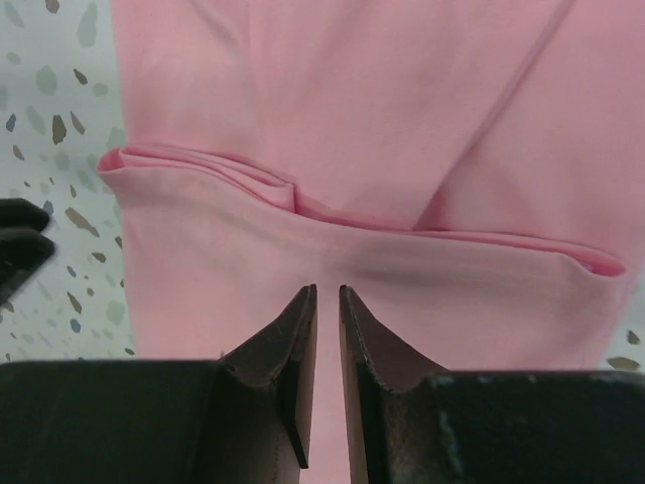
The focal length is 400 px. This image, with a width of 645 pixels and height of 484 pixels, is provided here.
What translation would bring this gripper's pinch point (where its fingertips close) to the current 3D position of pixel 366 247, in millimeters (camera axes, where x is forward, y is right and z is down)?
(23, 17, -18)

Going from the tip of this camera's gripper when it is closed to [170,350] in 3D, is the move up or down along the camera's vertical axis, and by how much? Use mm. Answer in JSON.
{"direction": "down", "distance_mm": 52}

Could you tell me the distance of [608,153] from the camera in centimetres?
13.2

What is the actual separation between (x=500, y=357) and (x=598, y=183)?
81 millimetres

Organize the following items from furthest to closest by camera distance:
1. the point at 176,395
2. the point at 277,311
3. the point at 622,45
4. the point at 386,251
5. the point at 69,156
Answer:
the point at 69,156, the point at 277,311, the point at 386,251, the point at 622,45, the point at 176,395

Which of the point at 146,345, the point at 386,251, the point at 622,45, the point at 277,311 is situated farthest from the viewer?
the point at 146,345

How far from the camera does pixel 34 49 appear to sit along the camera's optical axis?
8.72 inches

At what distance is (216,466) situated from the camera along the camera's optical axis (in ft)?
0.125

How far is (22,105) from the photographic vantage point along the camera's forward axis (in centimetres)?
24.4

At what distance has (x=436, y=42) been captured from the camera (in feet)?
0.457

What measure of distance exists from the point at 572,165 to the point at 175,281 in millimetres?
215

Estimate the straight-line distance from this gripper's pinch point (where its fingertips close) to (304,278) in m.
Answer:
0.049

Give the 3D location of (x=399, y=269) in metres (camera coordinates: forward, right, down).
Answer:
(0.174, 0.030, 0.009)

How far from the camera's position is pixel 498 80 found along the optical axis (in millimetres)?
136

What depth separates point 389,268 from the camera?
176 millimetres

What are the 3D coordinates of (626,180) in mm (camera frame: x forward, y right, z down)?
(132, 100, -23)

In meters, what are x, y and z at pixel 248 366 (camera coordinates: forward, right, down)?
(0.075, -0.015, 0.022)

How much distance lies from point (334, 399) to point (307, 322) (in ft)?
0.421

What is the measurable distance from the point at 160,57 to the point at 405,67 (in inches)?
4.73

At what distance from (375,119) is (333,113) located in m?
0.019

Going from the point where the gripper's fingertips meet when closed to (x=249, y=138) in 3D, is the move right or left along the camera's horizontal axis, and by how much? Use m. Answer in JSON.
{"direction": "left", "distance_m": 0.036}

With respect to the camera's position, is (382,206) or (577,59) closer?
(577,59)

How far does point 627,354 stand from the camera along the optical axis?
154 mm

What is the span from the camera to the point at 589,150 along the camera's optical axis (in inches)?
5.26

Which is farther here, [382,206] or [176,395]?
[382,206]

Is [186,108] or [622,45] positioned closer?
[622,45]
